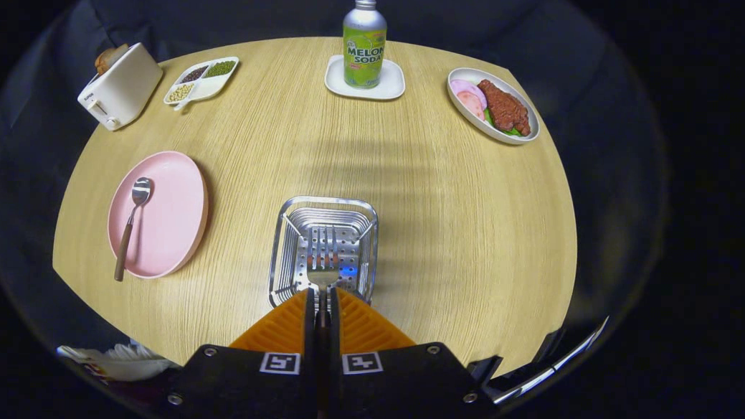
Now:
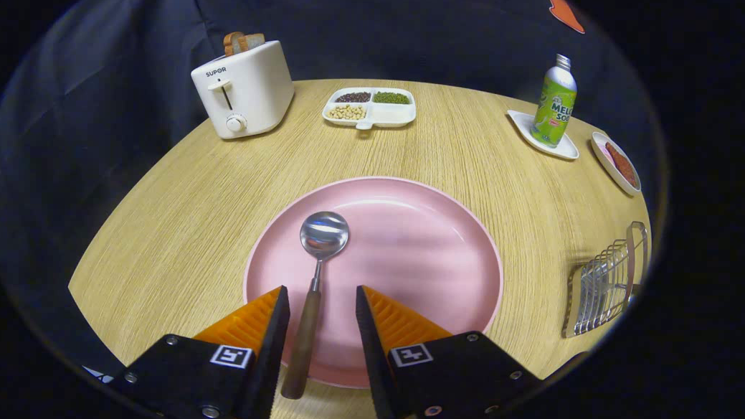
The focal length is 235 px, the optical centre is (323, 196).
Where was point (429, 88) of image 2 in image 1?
[271, 45]
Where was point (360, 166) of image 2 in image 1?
[172, 139]
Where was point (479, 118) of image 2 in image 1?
[293, 71]
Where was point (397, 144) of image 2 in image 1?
[203, 114]
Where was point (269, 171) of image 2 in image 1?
[130, 152]
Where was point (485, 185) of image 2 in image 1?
[248, 141]
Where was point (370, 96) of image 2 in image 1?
[205, 71]
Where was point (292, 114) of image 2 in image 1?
[154, 98]
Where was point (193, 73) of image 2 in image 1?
[78, 98]
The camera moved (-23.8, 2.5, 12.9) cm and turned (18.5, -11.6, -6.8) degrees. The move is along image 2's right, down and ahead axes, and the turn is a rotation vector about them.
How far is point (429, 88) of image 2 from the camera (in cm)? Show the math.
Match in image 1: (271, 45)
Lens distortion: too large to triangulate
Depth by eye ≈ 47.2 cm
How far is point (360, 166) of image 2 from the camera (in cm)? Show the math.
Match in image 1: (172, 139)
Lens distortion: too large to triangulate
Depth by eye ≈ 30.2 cm
